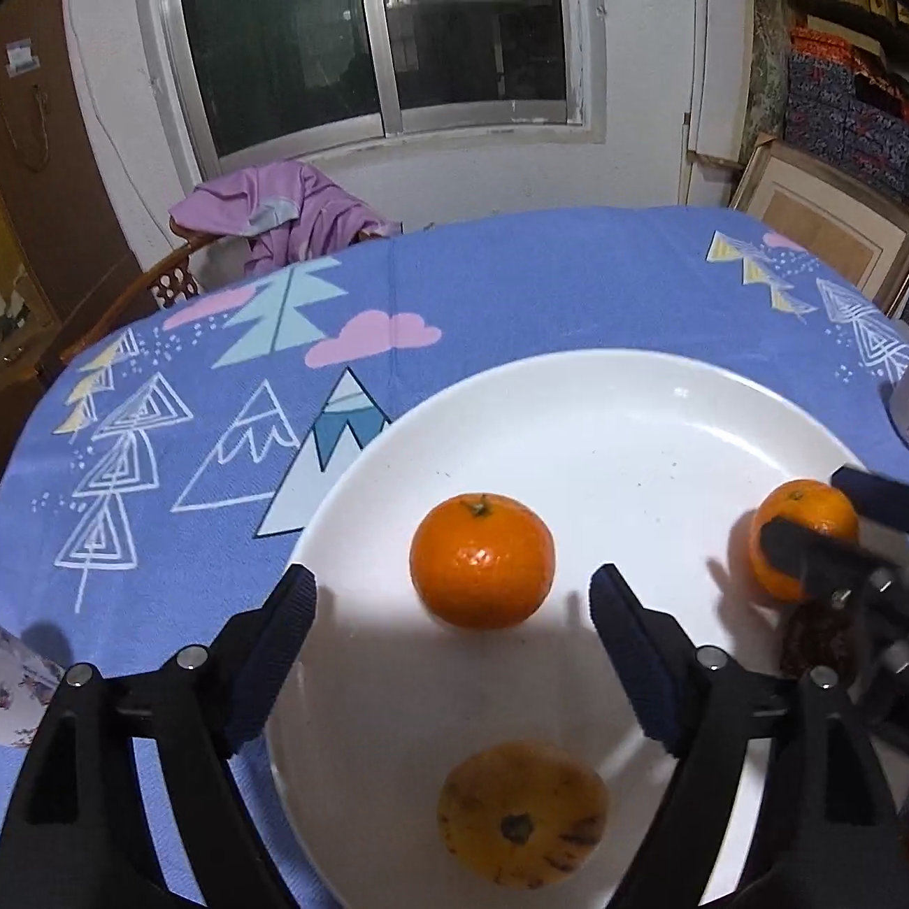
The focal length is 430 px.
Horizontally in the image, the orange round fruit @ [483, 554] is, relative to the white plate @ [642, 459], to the left.
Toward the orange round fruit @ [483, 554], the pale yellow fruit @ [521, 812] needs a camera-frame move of 0.008 m to the left, 0.059 m up and 0.042 m forward.
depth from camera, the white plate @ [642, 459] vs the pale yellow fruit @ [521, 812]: farther
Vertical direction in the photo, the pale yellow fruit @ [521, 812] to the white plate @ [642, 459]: up.
